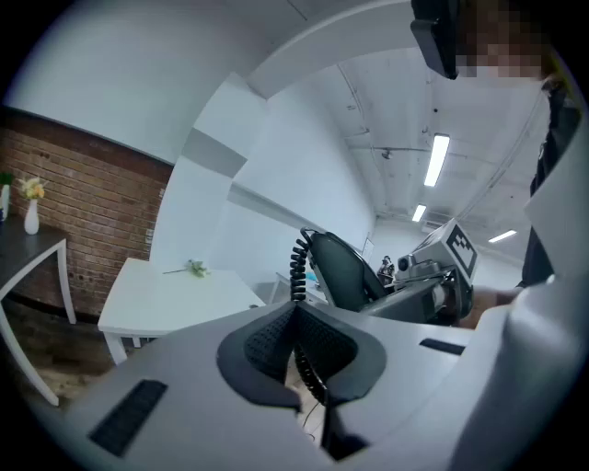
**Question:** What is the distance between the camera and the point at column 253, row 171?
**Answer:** The camera is 3.6 feet from the point at column 253, row 171.

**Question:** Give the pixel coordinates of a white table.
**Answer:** column 175, row 299

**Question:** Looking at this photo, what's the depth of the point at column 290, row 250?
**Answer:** It's about 6.3 feet away.

